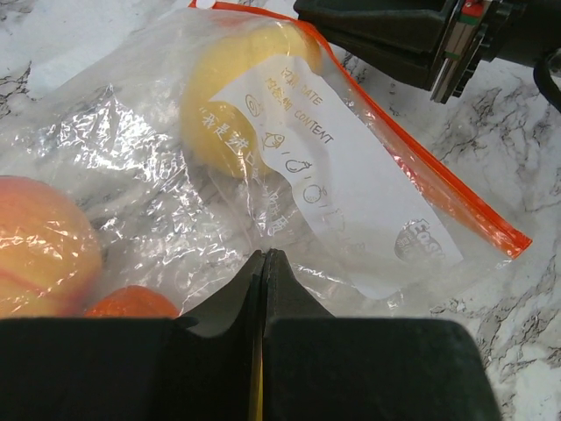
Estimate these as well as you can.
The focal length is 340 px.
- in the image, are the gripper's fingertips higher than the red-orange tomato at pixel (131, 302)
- Yes.
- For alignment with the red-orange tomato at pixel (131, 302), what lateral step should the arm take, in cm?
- Left: 6 centimetres.
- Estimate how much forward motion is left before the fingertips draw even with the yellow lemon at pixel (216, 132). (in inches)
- Approx. 2 inches.
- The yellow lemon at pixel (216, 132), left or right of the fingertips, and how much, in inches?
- Left: 1 inch.
